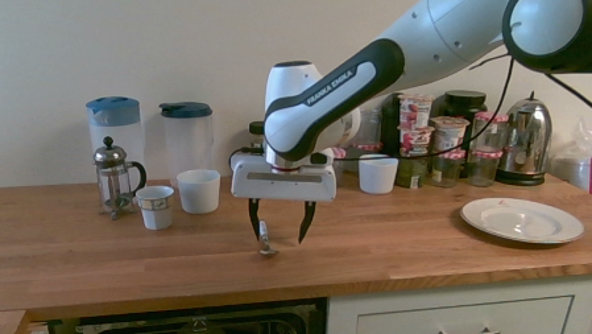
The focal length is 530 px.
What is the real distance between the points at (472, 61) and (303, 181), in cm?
38.4
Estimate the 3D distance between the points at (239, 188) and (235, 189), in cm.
0.8
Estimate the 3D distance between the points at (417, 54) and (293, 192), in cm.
38.4
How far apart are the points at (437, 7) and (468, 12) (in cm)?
4.2
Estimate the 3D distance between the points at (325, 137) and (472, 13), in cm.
27.4
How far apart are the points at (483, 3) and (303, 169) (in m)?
0.43
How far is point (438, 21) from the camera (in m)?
0.65
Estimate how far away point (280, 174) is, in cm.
99.2
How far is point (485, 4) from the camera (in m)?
0.61
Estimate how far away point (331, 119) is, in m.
0.76
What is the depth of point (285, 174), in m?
0.99
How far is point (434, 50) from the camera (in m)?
0.67
